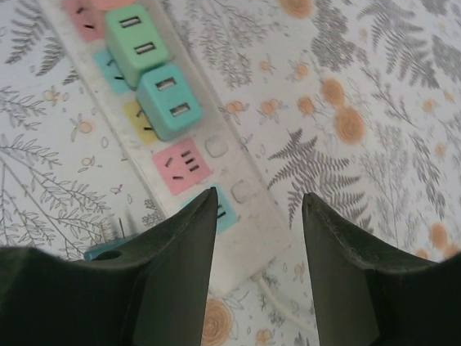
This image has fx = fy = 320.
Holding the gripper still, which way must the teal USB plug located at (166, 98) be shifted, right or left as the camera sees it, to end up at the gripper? right
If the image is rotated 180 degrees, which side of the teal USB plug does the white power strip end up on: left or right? left
